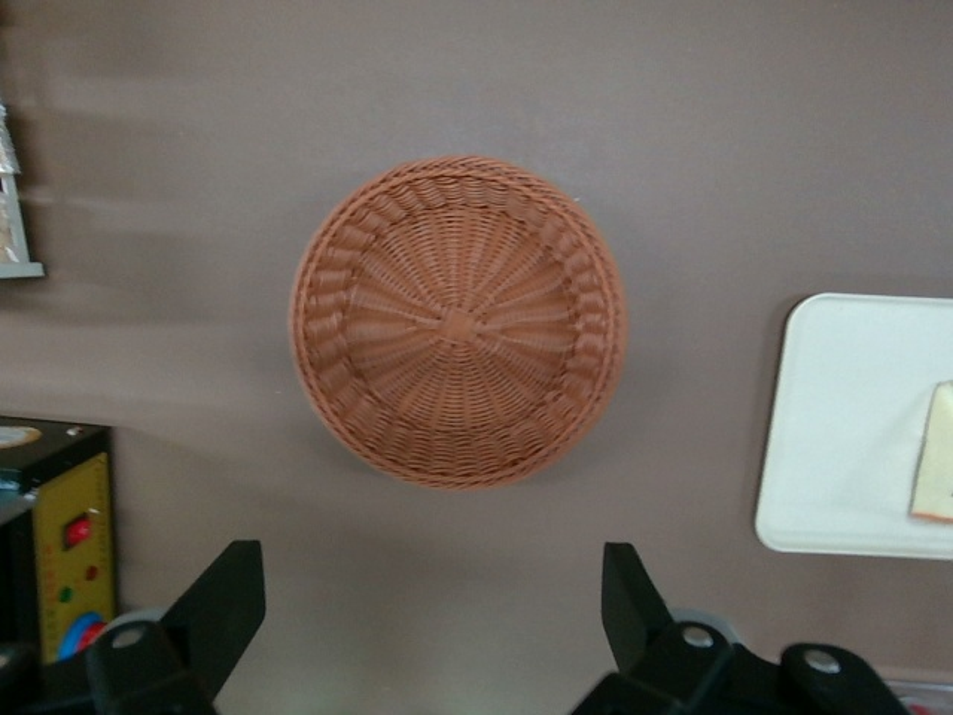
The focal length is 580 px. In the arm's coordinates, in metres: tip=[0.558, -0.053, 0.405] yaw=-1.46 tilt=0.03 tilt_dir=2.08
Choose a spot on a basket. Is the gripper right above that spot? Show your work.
Basket: pixel (457, 312)
Spot straight below the gripper: (475, 347)
Offset right in the picture ~ -0.016 m
Offset up in the picture ~ 0.034 m
Picture right, in the arm's axes = (cos(yaw), sin(yaw)) = (cos(-1.46), sin(-1.46)) = (0.111, -0.994)
Picture up, in the arm's axes = (-sin(yaw), cos(yaw)) = (0.994, 0.111)
Move = offset right * picture right + offset up * picture up = -0.016 * (0.111, -0.994) + 0.034 * (0.994, 0.111) = (0.032, 0.020) m
New position = tip + move = (0.558, -0.053) + (0.032, 0.020) = (0.590, -0.033) m
Length of the move = sqrt(0.032**2 + 0.020**2) = 0.038 m
Lined up (within 0.02 m)? 0.038 >= 0.02, so no
